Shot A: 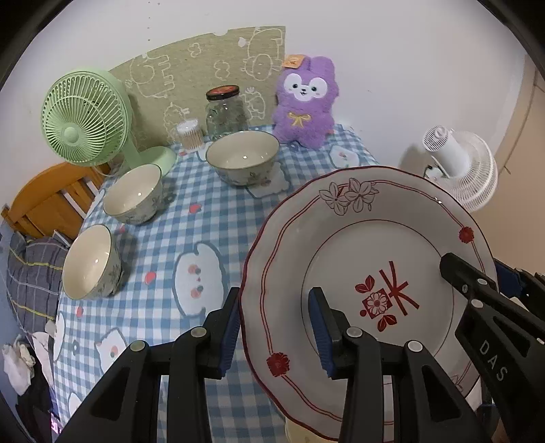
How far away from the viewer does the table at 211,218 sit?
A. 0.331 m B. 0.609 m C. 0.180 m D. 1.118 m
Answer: A. 0.331 m
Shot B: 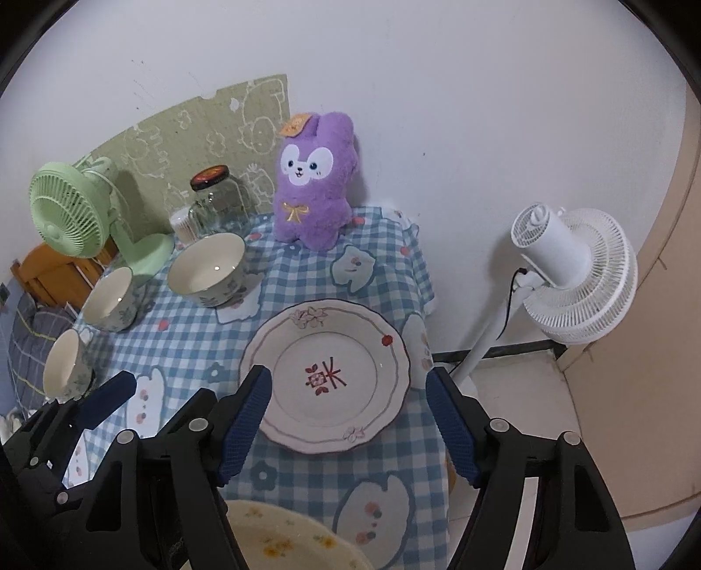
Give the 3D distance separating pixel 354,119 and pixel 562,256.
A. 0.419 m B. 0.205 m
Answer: A. 0.419 m
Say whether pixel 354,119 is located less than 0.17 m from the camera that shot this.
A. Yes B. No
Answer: B. No
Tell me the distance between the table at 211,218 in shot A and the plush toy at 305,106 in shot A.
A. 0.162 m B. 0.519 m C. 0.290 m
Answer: C. 0.290 m
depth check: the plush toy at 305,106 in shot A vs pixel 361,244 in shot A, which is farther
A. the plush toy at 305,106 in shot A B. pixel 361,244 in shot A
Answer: A. the plush toy at 305,106 in shot A
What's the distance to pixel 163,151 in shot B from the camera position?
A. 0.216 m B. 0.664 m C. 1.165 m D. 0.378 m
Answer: D. 0.378 m
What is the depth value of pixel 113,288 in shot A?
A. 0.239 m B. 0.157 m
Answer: A. 0.239 m
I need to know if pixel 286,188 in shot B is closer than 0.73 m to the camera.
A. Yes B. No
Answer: A. Yes
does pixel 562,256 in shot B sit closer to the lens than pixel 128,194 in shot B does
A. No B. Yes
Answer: B. Yes
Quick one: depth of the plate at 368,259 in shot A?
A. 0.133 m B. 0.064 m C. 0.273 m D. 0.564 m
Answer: A. 0.133 m
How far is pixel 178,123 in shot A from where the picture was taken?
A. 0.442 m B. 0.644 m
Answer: A. 0.442 m
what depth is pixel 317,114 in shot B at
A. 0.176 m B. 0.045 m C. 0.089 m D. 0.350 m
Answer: D. 0.350 m
